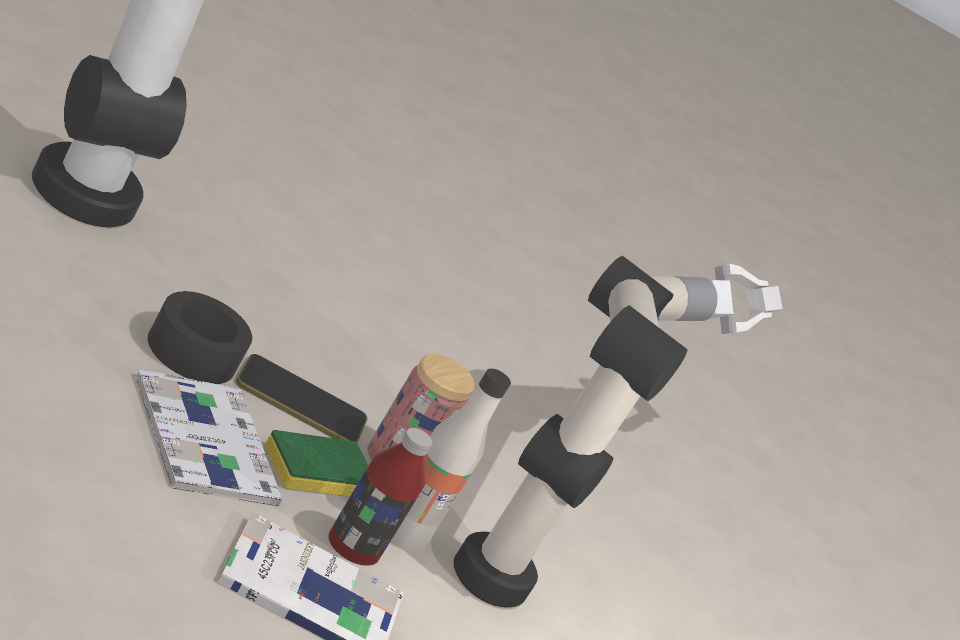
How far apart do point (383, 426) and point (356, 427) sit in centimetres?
5.7

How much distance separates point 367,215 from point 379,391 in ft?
1.431

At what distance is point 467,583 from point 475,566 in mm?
23

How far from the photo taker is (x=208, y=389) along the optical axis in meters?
2.524

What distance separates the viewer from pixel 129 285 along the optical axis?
104.00 inches

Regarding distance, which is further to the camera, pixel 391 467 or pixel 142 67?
pixel 142 67

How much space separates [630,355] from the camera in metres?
2.340

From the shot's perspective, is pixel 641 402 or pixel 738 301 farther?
pixel 738 301

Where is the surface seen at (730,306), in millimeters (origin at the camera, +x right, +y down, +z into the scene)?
(313, -17, 2785)

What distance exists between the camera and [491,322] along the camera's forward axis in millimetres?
3014

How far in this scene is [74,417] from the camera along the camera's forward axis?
237.4 cm

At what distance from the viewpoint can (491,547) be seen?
2466 mm

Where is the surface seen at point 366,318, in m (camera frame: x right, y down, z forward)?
(-0.145, -0.002, 2.855)

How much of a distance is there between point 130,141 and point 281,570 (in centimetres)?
63.3

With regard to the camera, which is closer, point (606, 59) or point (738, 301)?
point (738, 301)

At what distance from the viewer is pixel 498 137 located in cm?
353.5

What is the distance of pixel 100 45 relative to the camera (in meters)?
3.115
